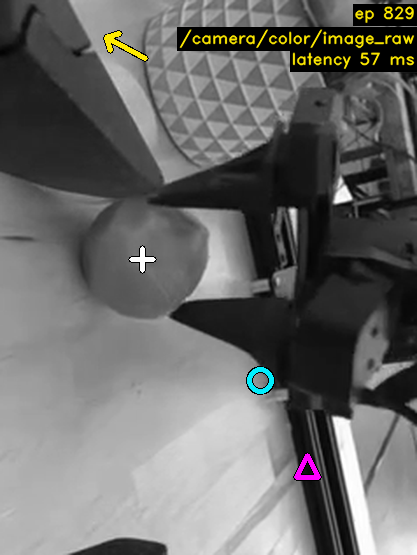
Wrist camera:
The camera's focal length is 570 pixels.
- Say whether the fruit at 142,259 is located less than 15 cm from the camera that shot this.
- No
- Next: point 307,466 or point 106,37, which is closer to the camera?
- Point 106,37
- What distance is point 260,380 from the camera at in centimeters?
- Approx. 51 cm
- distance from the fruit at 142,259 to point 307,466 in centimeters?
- Approx. 34 cm
